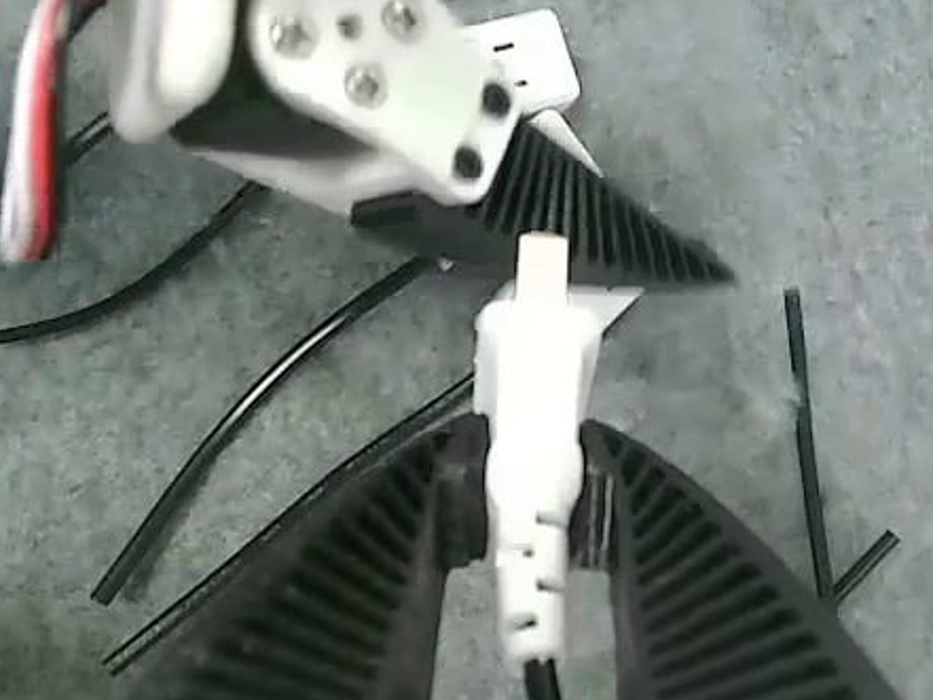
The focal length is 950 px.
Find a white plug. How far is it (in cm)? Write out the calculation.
Position in the image: (527, 43)
Edges: (508, 17), (540, 111)
Apparent span = sqrt((540 - 508)^2 + (111 - 17)^2) = 99 px
Actual span: about 3.2 cm
Distance = focal length * actual span / apparent span = 950 * 3.2 / 99 = 30.7 cm
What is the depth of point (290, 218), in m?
0.285
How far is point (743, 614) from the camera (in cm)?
9.6
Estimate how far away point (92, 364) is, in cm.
26.6
